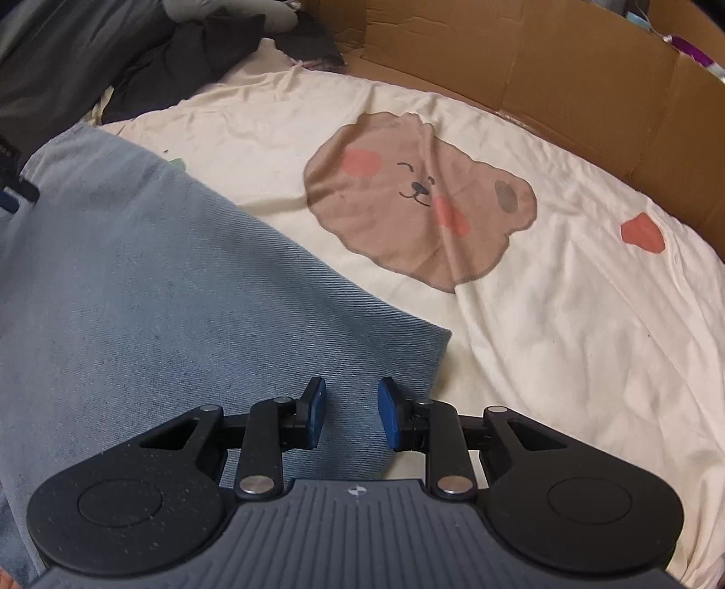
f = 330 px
lens-to-jeans seen at column 181, row 317 distance:
18 cm
foreground pick, the surface at column 471, row 297 vs the surface at column 293, row 159:
The surface at column 471, row 297
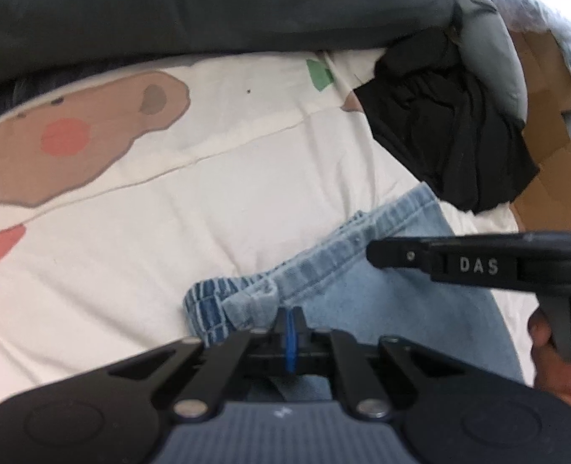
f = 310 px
lens-to-dark grey duvet seen at column 202, row 2 distance:
20 cm
foreground pick, the grey pillow seen at column 492, row 56 vs the surface at column 318, row 361:
The surface at column 318, row 361
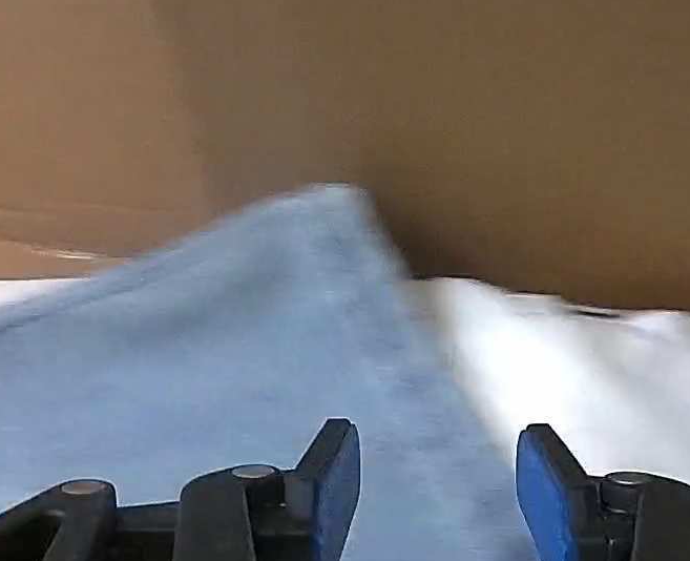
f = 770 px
lens-to-surface at column 356, row 86 distance:
23 cm
foreground pick, the surface at column 643, row 40 vs the surface at column 301, row 133:
The surface at column 643, row 40
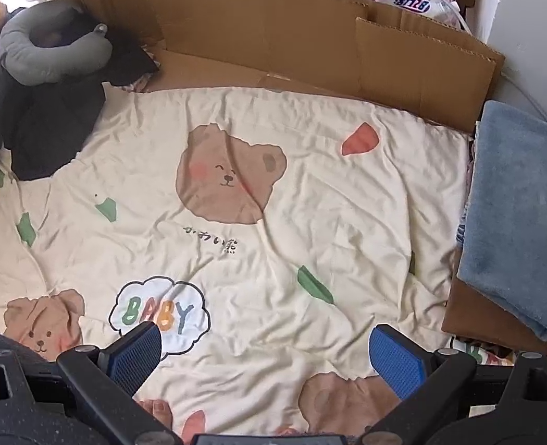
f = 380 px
lens-to-surface at column 535, row 265 distance:
40 cm
foreground pick, the surface at column 249, row 66 vs the surface at column 395, row 189:
The surface at column 395, row 189
